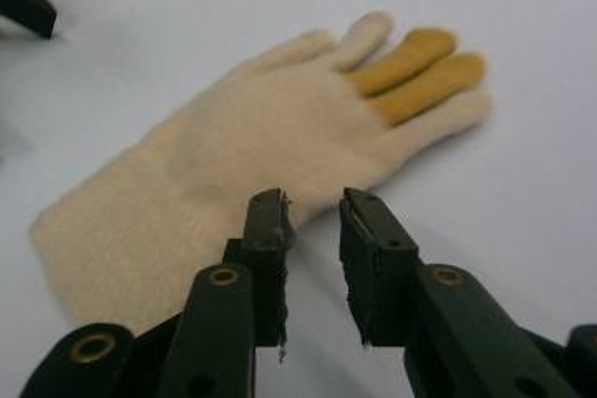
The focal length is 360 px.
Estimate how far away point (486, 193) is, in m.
0.140
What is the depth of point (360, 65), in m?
0.173
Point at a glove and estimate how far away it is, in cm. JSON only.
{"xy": [307, 123], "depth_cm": 13.4}
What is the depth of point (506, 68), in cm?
17.3
